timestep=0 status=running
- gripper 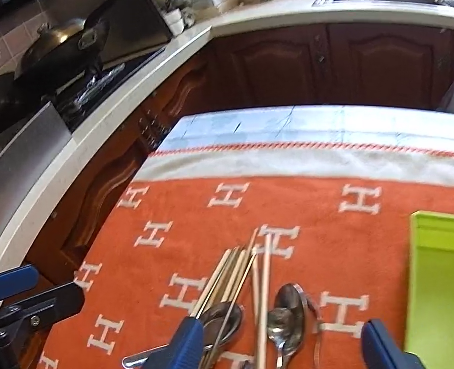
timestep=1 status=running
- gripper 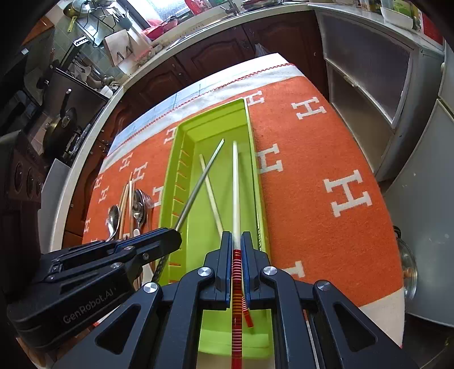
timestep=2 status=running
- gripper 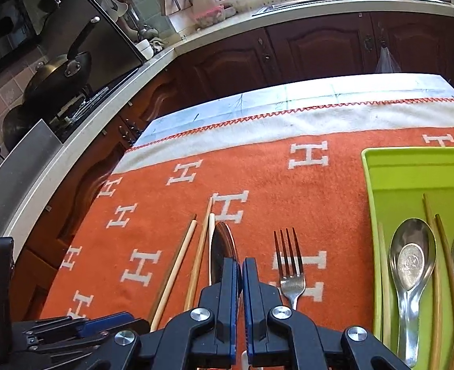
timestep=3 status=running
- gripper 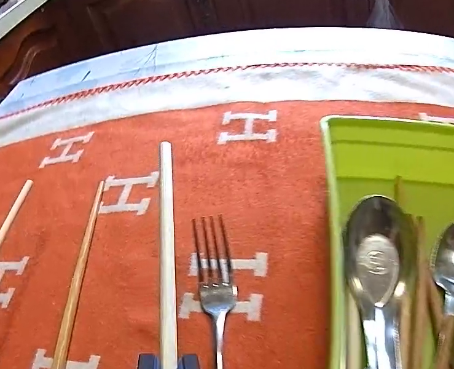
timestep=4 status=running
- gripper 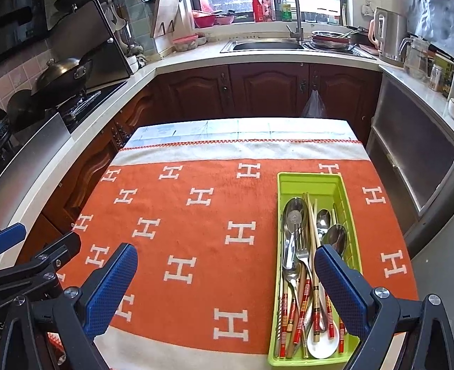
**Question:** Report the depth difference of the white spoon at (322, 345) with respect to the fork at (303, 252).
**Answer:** -10.3 cm

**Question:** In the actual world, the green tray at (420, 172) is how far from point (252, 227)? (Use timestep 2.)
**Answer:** 17.5 cm

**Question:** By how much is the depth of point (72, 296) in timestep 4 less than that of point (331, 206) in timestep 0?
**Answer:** 28.3 cm

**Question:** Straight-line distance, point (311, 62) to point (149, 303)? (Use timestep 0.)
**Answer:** 80.4 cm

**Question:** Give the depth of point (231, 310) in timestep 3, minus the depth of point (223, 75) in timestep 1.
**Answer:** -19.6 cm

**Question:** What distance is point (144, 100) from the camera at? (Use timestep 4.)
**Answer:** 85.5 cm

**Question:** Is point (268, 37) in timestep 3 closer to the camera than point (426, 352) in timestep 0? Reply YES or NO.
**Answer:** NO

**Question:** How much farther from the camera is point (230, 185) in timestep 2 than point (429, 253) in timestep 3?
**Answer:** 9.0 cm

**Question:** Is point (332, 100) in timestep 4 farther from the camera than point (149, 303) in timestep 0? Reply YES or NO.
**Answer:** YES

